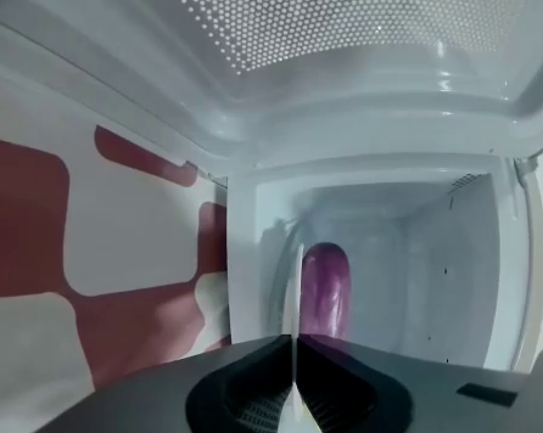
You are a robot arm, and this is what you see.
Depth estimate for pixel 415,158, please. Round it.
Roughly 10 cm

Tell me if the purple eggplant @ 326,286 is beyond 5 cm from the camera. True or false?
True

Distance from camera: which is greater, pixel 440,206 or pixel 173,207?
Pixel 440,206

